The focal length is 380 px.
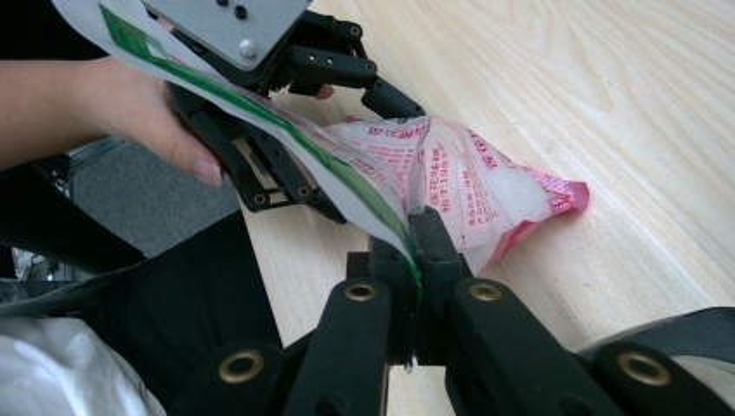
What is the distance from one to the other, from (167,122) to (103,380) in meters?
0.190

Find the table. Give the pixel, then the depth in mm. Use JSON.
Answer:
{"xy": [605, 130], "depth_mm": 220}

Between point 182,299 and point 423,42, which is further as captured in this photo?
point 182,299

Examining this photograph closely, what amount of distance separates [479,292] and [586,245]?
0.524 ft

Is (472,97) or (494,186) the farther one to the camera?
(472,97)

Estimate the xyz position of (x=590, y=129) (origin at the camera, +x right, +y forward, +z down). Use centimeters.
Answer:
(13.3, 22.3, -4.7)

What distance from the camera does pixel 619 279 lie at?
0.190 meters

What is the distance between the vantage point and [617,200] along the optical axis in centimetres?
20.4

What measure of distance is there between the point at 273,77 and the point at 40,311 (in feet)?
0.981

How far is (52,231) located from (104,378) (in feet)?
0.644

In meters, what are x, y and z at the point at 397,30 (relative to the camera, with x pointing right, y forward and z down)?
(0.024, 0.292, -0.138)

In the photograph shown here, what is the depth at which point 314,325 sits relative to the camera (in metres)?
0.223

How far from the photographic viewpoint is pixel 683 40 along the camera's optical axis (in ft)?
0.749

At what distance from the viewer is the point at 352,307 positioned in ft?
0.220

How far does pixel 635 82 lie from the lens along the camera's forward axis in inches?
8.90

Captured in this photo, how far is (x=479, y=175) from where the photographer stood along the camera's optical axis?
168mm

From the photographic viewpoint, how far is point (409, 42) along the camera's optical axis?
284 mm

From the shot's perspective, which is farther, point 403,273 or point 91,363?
point 91,363
